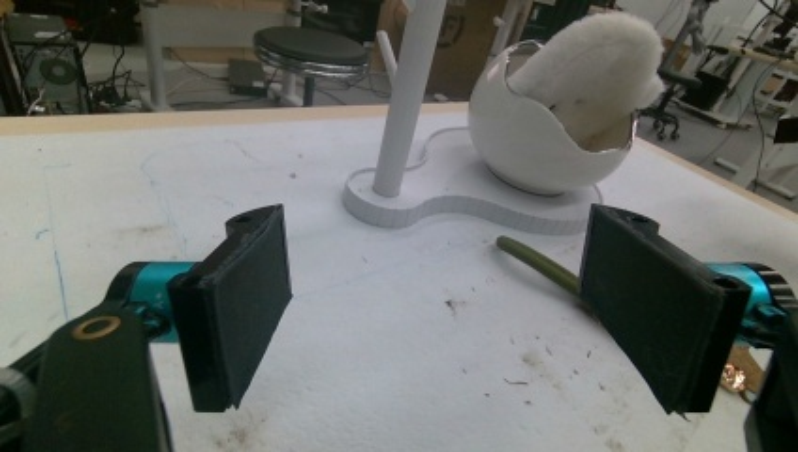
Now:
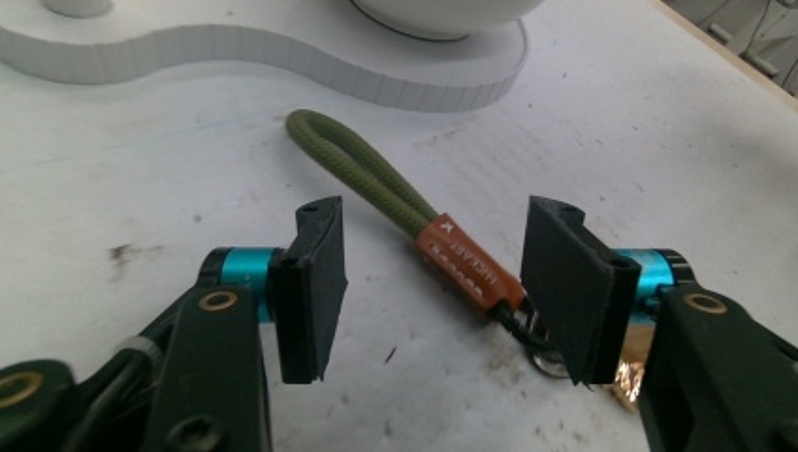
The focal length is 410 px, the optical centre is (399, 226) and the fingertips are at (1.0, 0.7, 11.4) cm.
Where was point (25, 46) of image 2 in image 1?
[379, 211]
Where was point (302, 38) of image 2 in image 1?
[487, 199]
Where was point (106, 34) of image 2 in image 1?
[407, 204]
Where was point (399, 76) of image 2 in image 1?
[540, 216]
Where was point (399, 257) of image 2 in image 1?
[575, 309]
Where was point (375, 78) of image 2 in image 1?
[528, 217]
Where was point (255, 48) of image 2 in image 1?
[461, 205]
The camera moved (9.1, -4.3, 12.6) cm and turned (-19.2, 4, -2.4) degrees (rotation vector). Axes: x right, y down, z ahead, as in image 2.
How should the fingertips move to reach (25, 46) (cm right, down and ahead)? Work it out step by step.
Match in image 1: (379, 211)
Lens distortion: small
Without the rotation = (379, 211) rotated by (19.2, -4, 2.4) degrees = (351, 64)
Parallax in x = 351 - 25 = 326 px
Pixels from centre = 351 - 399 = -48 px
Depth = (focal length * move right - pixels from centre * move ahead) / parallax = (410 * 9.1 - (-48) * 12.6) / 326 = (3731 - (-604.8)) / 326 = 4335.8 / 326 = 13.3 cm
Right of the camera = (x - centre x) * depth / focal length = (25 - 399) * 13.3 / 410 = -12.1 cm
Down from the camera = (y - centre y) * depth / focal length = (46 - 226) * 13.3 / 410 = -5.8 cm
Offset = (right, down, depth) - fingertips = (-12.1, -5.8, 13.3) - (1.0, 0.7, 11.4) = (-13.1, -6.5, 1.9) cm
Between the fingers? no
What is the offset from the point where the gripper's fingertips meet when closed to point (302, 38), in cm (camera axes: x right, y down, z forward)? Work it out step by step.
Match in image 1: (487, 199)
Lens distortion: small
Without the rotation = (487, 199) rotated by (19.2, -4, 2.4) degrees = (467, 57)
Parallax in x = 467 - 302 = 165 px
Pixels from centre = 467 - 399 = 68 px
Depth = (focal length * move right - pixels from centre * move ahead) / parallax = (410 * 9.1 - 68 * 12.6) / 165 = (3731 - 856.8) / 165 = 2874.2 / 165 = 17.4 cm
Right of the camera = (x - centre x) * depth / focal length = (302 - 399) * 17.4 / 410 = -4.1 cm
Down from the camera = (y - centre y) * depth / focal length = (38 - 226) * 17.4 / 410 = -8.0 cm
Offset = (right, down, depth) - fingertips = (-4.1, -8.0, 17.4) - (1.0, 0.7, 11.4) = (-5.1, -8.7, 6.0) cm
Between the fingers? no
